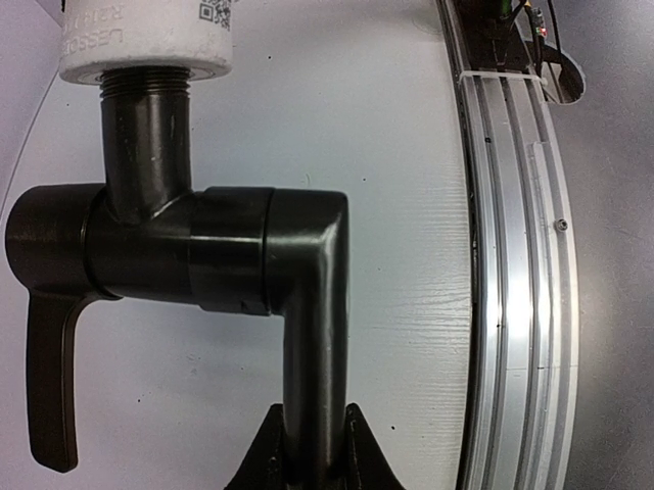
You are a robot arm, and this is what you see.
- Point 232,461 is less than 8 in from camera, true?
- No
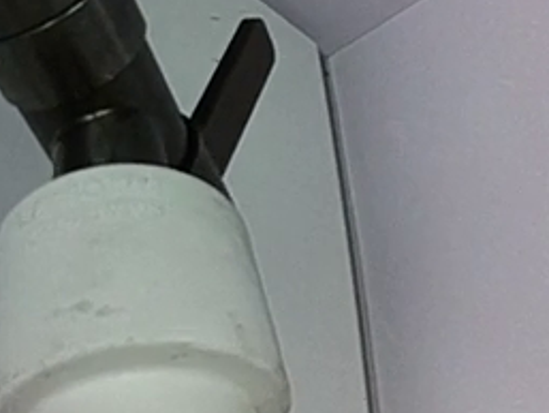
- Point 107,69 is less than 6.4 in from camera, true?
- Yes
